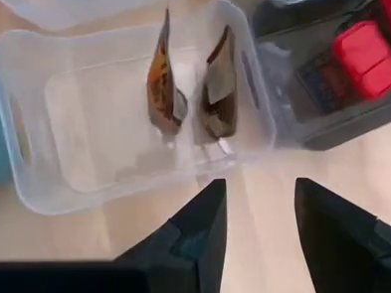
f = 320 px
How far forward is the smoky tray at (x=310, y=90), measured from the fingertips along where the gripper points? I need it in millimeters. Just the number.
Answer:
270
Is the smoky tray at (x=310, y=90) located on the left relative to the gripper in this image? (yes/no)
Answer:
no
